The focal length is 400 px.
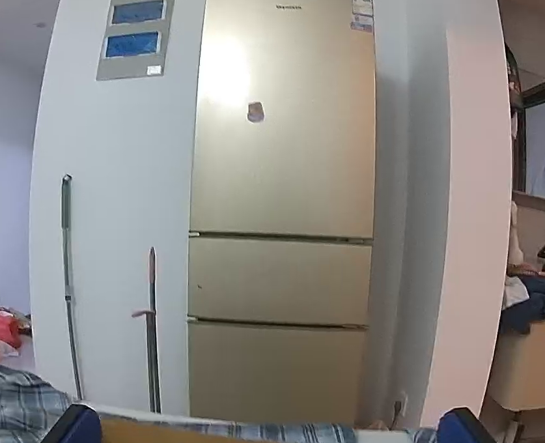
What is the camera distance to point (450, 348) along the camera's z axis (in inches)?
46.45

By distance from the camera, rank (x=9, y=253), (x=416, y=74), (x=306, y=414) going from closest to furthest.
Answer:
1. (x=306, y=414)
2. (x=416, y=74)
3. (x=9, y=253)

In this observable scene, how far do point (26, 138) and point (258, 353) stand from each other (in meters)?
3.242

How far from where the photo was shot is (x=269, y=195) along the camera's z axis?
3.701ft

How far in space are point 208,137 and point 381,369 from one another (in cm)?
121.3

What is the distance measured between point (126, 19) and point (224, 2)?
812 millimetres

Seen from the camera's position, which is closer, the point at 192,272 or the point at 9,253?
the point at 192,272

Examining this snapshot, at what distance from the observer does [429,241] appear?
1335mm

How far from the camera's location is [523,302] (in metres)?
1.153

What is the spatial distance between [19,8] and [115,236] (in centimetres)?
193.5

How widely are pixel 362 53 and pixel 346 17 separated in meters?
0.135

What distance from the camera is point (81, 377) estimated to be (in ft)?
5.446

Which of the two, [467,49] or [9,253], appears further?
[9,253]

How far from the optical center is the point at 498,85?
118.4 cm

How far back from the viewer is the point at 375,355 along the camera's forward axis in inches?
64.12

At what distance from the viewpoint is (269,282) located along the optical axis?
1.123 m

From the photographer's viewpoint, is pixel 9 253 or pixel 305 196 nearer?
pixel 305 196

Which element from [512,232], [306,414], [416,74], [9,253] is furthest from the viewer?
[9,253]

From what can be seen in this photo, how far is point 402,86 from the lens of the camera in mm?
1657

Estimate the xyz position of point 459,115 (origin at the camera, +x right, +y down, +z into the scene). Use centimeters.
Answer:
(60.7, -37.0, 119.1)

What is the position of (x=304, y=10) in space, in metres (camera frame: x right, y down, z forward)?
(0.099, -0.670, 1.132)

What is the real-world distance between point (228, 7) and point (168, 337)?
1.324m

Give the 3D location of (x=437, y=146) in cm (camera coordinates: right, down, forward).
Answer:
(57.2, -27.7, 130.5)
